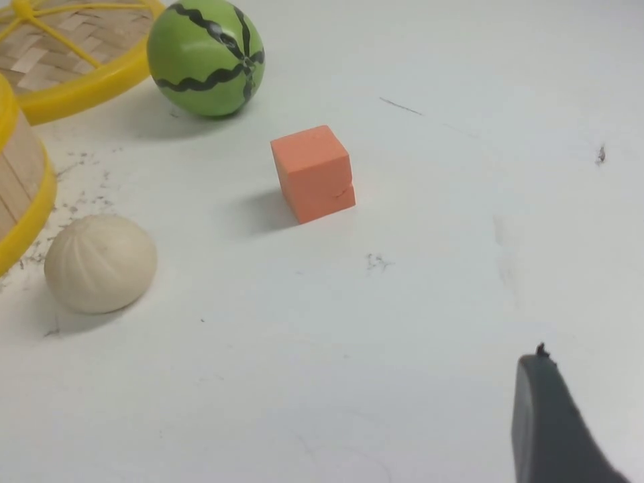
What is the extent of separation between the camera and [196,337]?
0.964 feet

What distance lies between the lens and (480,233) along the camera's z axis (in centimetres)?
31.7

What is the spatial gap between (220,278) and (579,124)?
0.785ft

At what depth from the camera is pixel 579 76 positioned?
41.3 cm

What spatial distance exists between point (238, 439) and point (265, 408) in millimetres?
17

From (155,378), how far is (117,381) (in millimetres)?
17

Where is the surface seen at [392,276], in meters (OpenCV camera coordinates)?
(0.036, 0.017, 0.304)

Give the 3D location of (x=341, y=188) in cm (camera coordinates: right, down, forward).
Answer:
(1.1, -2.9, 33.6)

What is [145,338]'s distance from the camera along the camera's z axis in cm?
29.8

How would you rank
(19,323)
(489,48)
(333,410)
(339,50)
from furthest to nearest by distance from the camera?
(339,50) → (489,48) → (19,323) → (333,410)

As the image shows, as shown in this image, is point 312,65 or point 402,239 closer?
point 402,239

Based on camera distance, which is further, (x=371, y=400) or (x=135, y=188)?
(x=135, y=188)

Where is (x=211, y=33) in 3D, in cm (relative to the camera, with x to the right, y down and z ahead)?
(-6.8, -12.8, 38.6)

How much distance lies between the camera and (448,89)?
42.5 centimetres

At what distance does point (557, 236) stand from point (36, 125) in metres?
0.375

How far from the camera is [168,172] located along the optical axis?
0.399 metres

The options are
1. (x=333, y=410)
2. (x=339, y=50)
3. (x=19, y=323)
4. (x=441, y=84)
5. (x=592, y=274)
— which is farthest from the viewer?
(x=339, y=50)

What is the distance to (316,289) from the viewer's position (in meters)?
0.305

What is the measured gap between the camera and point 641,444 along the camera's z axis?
22.2 cm

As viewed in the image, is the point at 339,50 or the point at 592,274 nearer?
the point at 592,274

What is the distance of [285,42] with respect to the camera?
1.697 feet

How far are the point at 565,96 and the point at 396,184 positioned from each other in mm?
140

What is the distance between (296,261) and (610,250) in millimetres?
160
